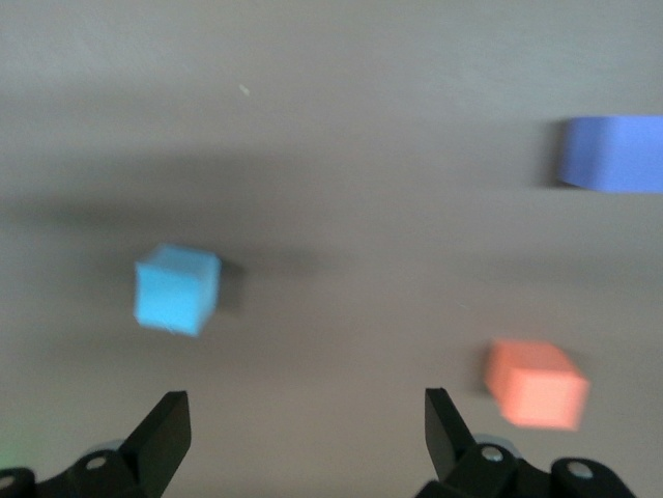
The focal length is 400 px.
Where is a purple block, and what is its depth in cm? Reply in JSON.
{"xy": [614, 154], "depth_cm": 31.6}
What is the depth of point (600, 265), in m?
0.41
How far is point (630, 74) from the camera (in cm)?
35.0
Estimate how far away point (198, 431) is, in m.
0.50
